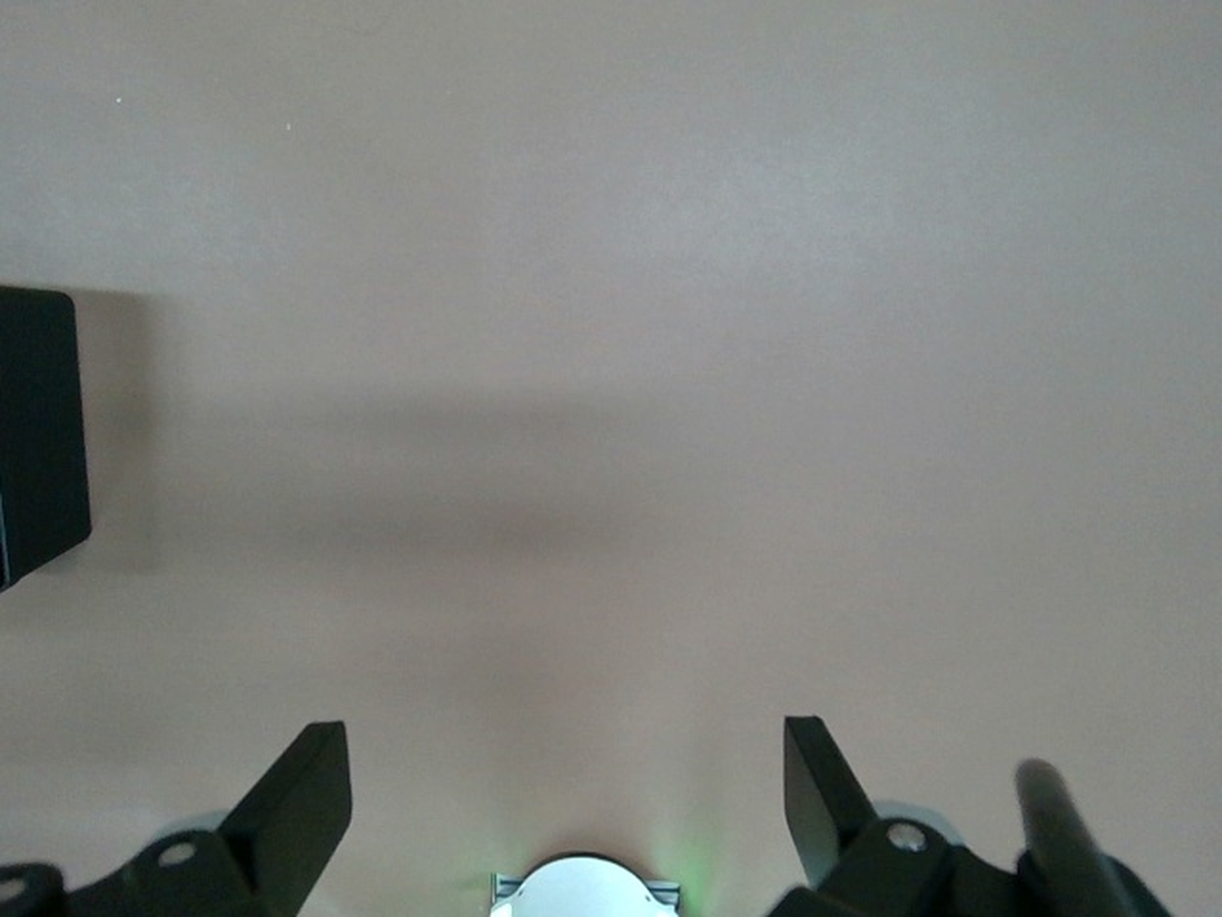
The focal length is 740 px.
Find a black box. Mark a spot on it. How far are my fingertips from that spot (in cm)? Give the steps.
Where the fingertips would meet: at (567, 730), depth ≈ 16.4 cm
Black box: at (44, 476), depth ≈ 59.6 cm
Forward = object depth - fingertip depth = 59.6 - 16.4 = 43.2 cm
Right of the fingertips ≈ -45.5 cm
Down from the fingertips ≈ -4.7 cm
Total distance = √(forward² + right² + down²) = √(43.2² + (-45.5)² + (-4.7)²) = 62.9 cm
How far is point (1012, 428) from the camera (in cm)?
61.6
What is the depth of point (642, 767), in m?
0.71
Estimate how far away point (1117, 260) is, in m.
0.58
